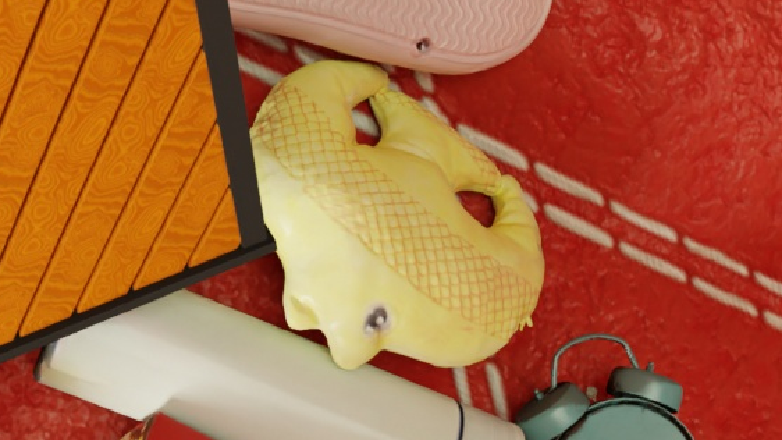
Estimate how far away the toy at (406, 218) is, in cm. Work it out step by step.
Edges: (353, 61), (353, 368)
Physical size ≈ 14.7 cm
Size in pixels = 368 - 61 = 307 px
Focal length ≈ 1280 px
Distance = focal length * physical size / size in pixels = 1280 * 14.7 / 307 = 61.3 cm
